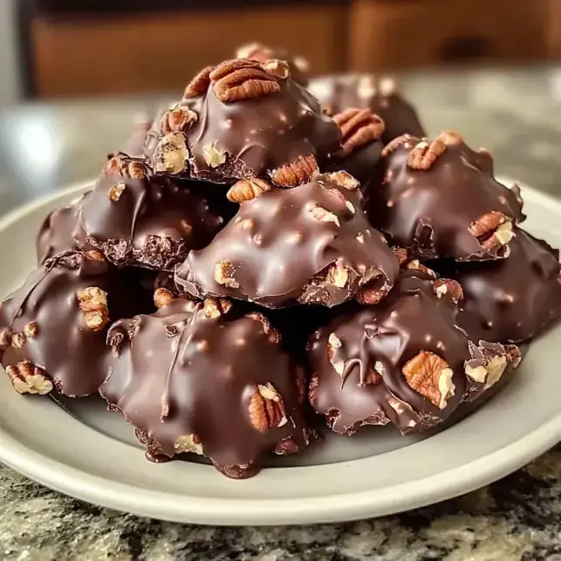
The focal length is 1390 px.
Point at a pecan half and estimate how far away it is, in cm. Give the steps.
Position in the image: (242, 81)
Edges: (210, 78), (279, 84)
Apparent span = √((279 − 210)² + (84 − 78)²) = 69 px
Real span ≈ 2.3 cm
Distance = focal length × real span / apparent span = 1390 × 2.3 / 69 = 46.3 cm
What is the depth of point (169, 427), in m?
0.429
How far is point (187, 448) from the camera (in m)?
0.430
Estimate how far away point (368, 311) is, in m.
0.443
